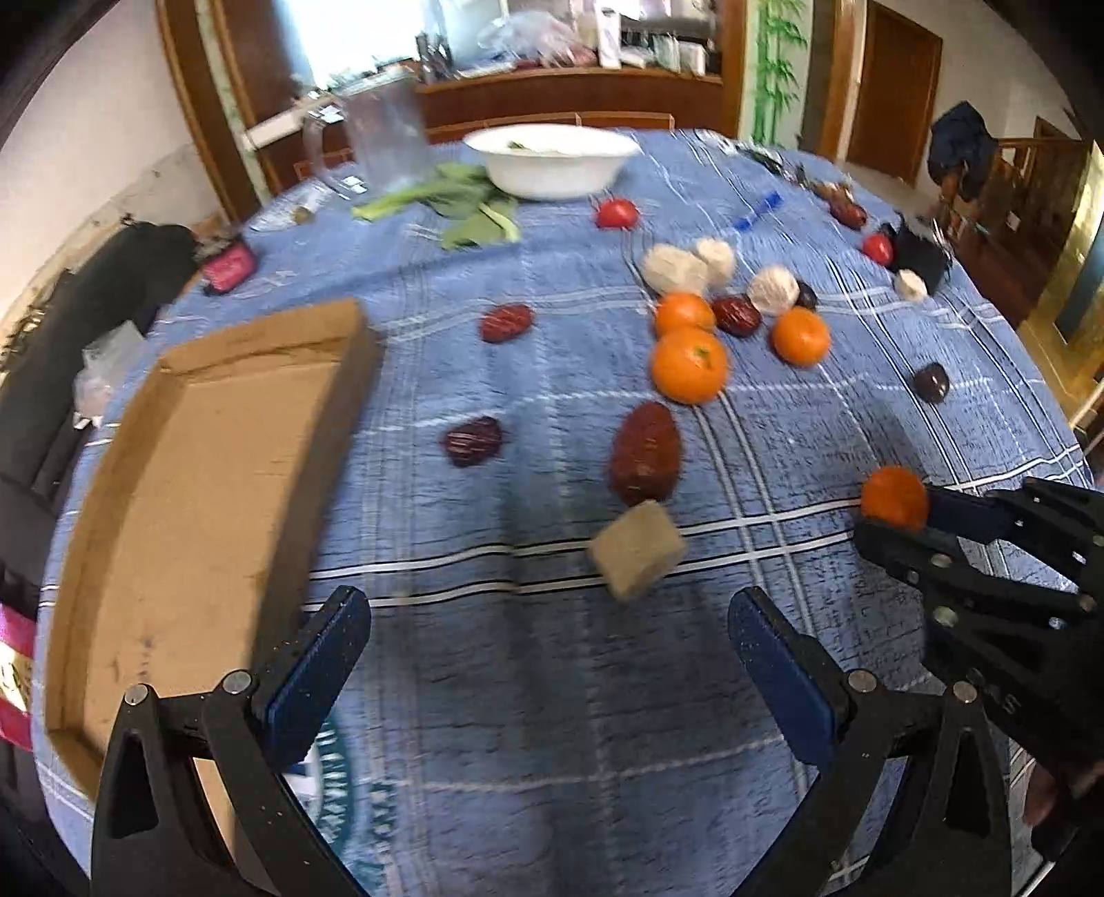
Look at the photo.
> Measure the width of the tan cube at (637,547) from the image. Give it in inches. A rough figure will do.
1 in
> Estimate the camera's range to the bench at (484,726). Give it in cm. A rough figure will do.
12 cm
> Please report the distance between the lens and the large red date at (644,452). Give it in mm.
153 mm
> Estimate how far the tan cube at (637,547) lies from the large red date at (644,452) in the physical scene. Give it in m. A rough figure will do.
0.04 m
